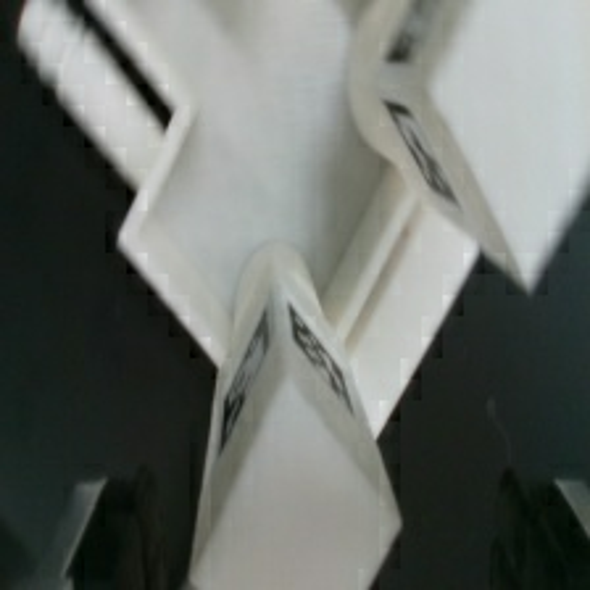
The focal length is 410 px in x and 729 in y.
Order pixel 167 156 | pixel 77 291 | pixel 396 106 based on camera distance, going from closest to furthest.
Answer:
1. pixel 396 106
2. pixel 167 156
3. pixel 77 291

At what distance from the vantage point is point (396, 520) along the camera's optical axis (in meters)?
0.088

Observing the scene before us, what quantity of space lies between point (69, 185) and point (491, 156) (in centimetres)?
14.3

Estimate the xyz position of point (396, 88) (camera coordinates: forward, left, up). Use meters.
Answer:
(0.099, -0.023, 0.027)

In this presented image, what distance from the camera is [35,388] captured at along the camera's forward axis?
16.5 centimetres

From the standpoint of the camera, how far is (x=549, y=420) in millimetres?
196

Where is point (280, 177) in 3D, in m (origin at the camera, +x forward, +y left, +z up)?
(0.162, 0.007, 0.025)

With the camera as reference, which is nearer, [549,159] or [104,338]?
[549,159]

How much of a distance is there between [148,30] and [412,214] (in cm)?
10.0

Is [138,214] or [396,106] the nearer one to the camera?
[396,106]

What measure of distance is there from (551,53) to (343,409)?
58 millimetres

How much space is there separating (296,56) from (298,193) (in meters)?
0.029

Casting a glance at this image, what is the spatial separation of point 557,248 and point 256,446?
16.1cm

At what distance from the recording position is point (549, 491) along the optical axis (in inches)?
2.98

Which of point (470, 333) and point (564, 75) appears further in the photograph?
point (470, 333)

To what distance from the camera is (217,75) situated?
0.154 m

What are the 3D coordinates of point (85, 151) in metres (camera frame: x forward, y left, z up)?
(0.154, 0.079, 0.029)

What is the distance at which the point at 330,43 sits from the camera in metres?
0.157

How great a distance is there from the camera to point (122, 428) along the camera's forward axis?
172 mm

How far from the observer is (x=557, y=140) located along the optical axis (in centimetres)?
7.9

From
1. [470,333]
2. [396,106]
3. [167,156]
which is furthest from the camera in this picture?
[470,333]

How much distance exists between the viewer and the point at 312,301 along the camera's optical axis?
14.4 centimetres
